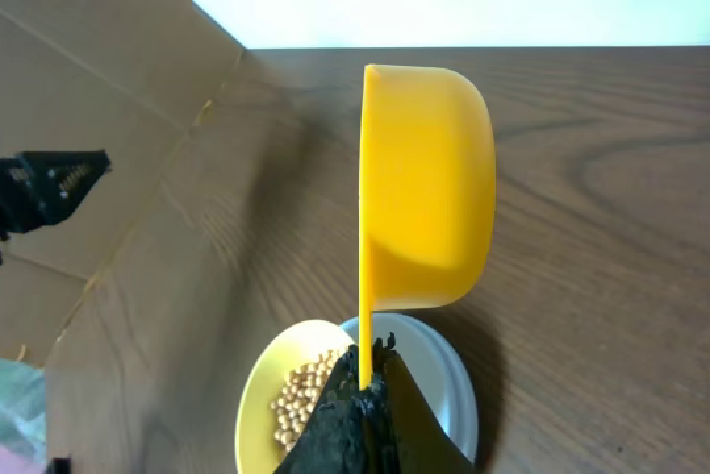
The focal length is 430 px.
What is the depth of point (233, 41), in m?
0.91
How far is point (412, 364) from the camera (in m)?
0.28
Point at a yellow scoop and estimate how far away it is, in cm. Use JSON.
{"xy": [426, 125], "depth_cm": 9.1}
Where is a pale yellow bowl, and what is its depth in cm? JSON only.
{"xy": [314, 336], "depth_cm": 30.3}
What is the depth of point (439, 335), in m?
0.30
